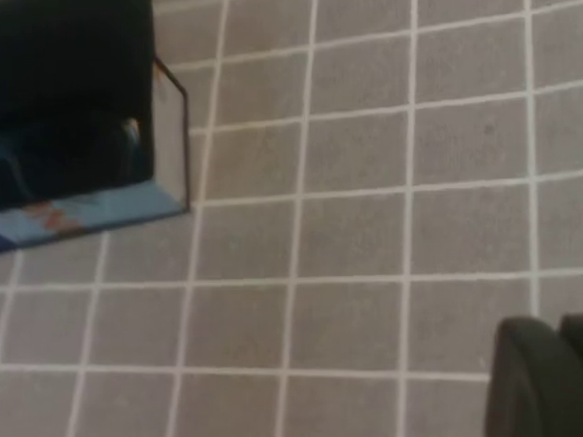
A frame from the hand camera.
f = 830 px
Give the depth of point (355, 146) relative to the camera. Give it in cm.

38.4 cm

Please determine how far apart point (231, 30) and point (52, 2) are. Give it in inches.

3.7 in

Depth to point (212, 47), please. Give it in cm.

44.1 cm

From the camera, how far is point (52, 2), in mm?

432 mm

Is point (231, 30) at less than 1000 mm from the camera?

yes

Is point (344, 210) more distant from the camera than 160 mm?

yes

